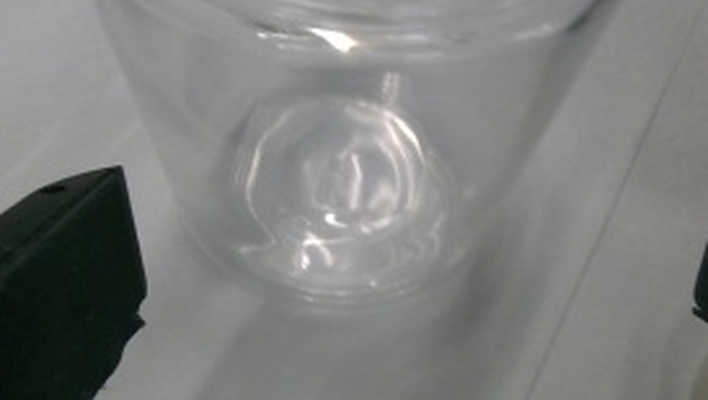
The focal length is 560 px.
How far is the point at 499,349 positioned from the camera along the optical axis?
0.452 feet

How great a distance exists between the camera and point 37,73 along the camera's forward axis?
6.99 inches

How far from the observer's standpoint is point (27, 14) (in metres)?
0.19

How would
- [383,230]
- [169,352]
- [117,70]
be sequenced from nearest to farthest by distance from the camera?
1. [169,352]
2. [383,230]
3. [117,70]

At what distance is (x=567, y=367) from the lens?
5.36 inches

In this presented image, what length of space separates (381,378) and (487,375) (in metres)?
0.03

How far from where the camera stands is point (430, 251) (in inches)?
5.97

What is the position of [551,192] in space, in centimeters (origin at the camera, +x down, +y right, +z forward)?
(-0.2, 5.9, 16.5)

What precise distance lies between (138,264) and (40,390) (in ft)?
0.07

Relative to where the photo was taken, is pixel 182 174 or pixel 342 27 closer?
pixel 182 174

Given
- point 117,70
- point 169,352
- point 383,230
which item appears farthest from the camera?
point 117,70

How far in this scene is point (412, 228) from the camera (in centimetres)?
15.5

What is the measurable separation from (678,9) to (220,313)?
0.20 meters

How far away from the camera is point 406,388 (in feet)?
0.43

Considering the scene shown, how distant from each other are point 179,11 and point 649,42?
166 mm

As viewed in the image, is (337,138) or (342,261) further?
(337,138)

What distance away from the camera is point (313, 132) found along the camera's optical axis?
171 millimetres

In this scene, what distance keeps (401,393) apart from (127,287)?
0.244 feet

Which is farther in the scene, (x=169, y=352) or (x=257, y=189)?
(x=257, y=189)

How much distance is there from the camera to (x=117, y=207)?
79mm

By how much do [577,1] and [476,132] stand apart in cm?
8.1

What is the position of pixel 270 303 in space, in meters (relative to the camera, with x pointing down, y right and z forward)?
(0.026, -0.021, 0.141)

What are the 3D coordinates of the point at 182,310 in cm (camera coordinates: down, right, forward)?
(2.8, -4.2, 13.9)
